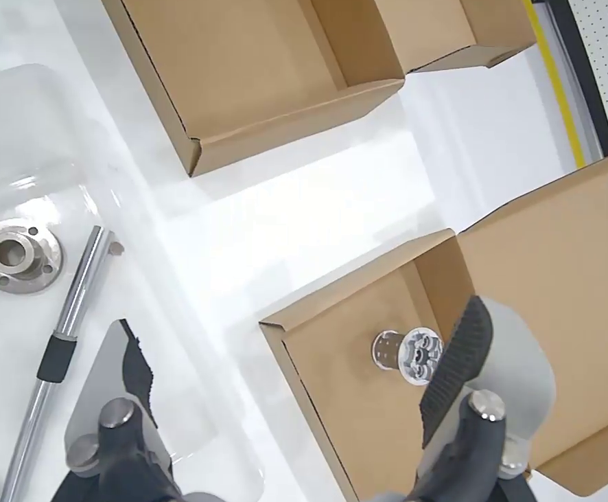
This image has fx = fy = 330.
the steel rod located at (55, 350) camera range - 23.7 cm.
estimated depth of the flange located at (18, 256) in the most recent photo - 24.9 cm.
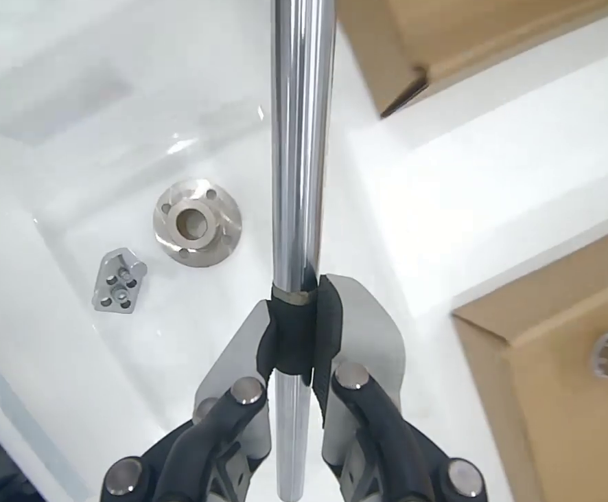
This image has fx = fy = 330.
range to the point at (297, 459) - 14.4 cm.
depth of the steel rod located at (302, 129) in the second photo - 9.7 cm.
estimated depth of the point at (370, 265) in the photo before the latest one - 34.3 cm.
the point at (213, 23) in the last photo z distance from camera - 21.7 cm.
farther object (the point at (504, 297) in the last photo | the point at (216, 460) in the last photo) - The point at (504, 297) in the last photo.
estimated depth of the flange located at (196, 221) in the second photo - 22.4 cm.
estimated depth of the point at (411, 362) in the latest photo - 25.0 cm.
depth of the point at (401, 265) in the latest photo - 24.1 cm.
